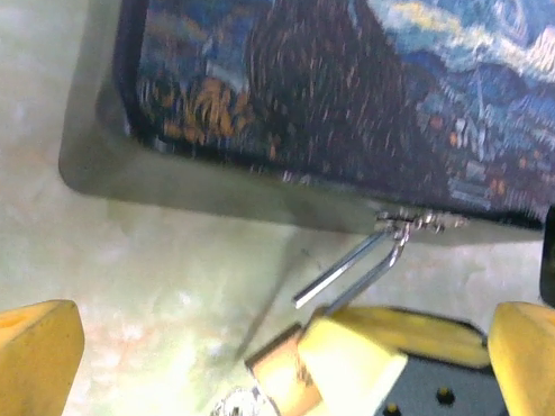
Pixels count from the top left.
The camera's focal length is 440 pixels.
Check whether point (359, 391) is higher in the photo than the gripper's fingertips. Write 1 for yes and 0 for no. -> 0.
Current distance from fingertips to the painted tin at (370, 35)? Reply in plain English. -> Straight-line range from the fingertips to the painted tin at (370, 35): 4in.
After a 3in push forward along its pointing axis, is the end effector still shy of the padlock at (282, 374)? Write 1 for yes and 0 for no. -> 0
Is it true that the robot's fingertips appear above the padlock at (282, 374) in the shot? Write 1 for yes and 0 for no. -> 1.
